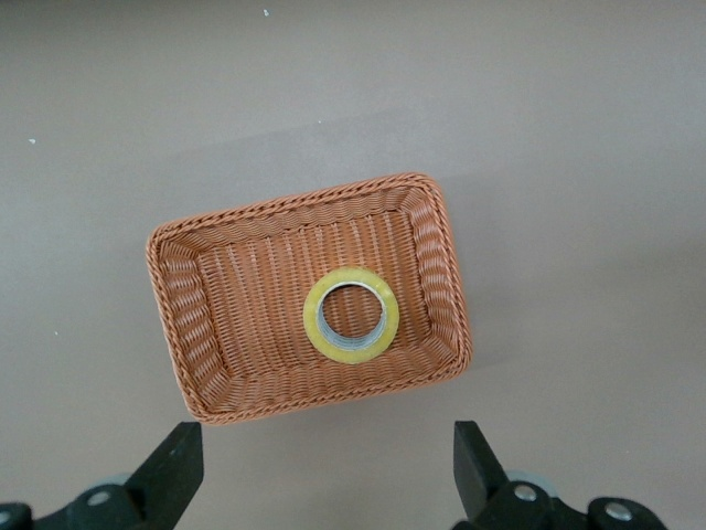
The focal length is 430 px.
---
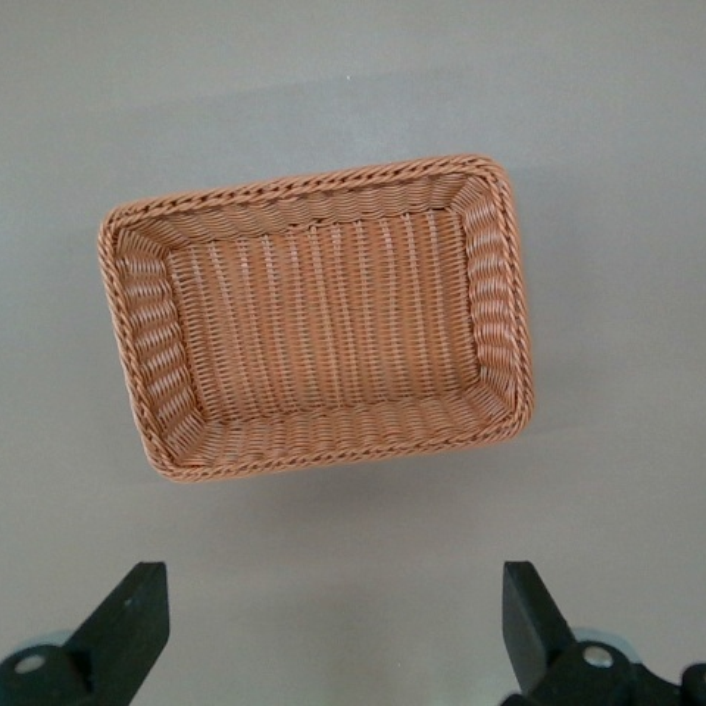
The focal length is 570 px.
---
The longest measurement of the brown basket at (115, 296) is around 34 cm.
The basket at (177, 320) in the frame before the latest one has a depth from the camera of 49 cm.
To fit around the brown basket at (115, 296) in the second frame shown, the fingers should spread 24 cm.
